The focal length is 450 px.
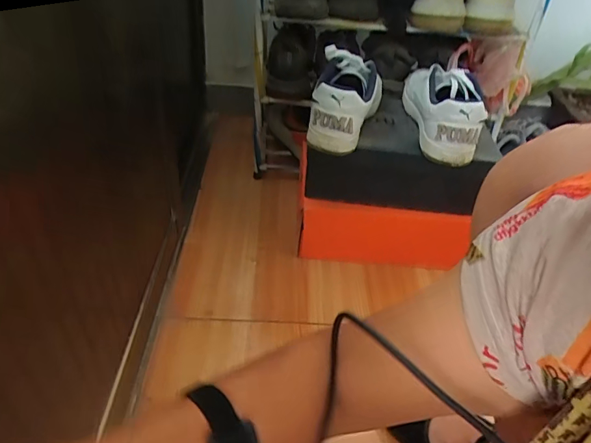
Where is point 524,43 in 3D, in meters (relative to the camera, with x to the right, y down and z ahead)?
(0.449, -0.349, 0.874)

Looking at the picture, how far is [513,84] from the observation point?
911mm

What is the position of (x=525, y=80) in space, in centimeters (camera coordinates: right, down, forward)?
(46.6, -28.5, 90.3)

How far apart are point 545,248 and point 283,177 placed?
880 mm

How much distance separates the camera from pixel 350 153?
0.70 meters

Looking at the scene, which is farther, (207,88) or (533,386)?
(207,88)

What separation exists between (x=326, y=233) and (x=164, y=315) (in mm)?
307

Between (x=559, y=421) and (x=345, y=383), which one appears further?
(x=345, y=383)

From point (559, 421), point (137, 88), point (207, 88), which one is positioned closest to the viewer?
point (559, 421)

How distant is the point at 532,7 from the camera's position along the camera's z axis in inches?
33.17

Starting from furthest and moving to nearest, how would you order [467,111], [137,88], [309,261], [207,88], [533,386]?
[207,88] > [309,261] > [137,88] > [467,111] > [533,386]

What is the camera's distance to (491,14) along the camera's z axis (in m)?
0.80

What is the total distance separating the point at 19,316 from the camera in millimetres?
964

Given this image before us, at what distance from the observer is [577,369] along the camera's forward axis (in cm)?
21.8

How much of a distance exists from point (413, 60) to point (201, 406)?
867 millimetres

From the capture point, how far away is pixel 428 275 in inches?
34.88

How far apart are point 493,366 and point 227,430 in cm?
17.5

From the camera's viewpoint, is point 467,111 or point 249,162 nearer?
point 467,111

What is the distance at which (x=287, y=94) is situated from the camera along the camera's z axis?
0.99m

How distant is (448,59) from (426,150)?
29.3cm

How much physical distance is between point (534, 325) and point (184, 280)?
2.162 feet

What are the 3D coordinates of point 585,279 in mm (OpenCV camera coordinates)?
(141, 28, 217)

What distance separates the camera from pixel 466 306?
273mm
